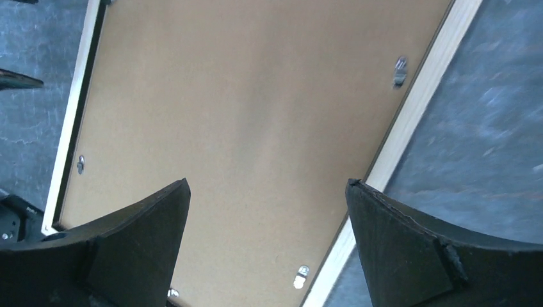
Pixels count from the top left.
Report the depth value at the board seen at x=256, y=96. about 25.8 centimetres
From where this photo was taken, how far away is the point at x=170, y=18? about 27.7 centimetres
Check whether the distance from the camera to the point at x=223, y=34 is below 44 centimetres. yes
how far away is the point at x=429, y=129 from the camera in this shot about 21.6 centimetres
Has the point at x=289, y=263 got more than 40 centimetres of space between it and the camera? no
